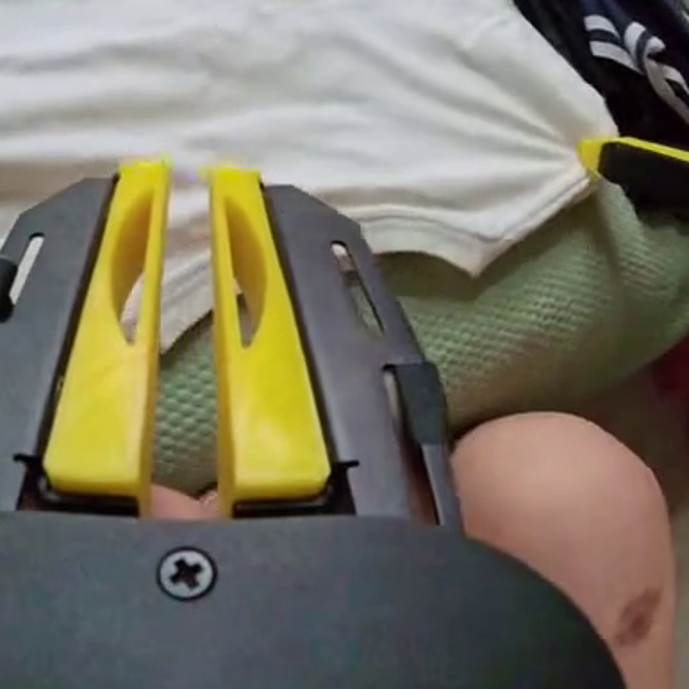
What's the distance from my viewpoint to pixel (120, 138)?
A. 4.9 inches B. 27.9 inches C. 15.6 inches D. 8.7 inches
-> D
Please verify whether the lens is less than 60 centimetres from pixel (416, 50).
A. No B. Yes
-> B
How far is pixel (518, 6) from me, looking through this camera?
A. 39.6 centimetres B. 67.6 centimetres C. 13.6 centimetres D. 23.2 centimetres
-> A
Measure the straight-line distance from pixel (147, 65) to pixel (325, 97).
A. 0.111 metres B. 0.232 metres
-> A
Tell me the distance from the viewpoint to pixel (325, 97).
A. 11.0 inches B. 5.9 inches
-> A
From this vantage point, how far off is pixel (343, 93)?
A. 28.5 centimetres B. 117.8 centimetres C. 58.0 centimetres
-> A
